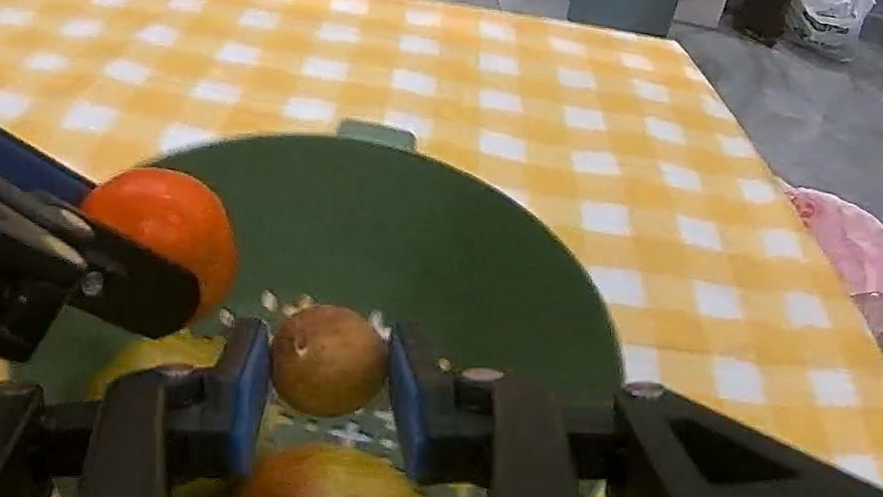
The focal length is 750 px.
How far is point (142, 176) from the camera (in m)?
0.188
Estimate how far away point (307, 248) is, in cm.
32.2
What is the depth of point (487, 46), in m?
0.576
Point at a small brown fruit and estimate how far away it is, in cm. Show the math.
Location: (328, 356)
Opposite edges: (329, 305), (329, 415)
Span in the image = 415 − 305 = 110 px
Actual span ≈ 2.3 cm
Depth = focal length × actual span ÷ span in the image = 750 × 2.3 ÷ 110 = 15.7 cm
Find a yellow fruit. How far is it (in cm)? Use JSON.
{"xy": [317, 482], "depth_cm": 20.2}
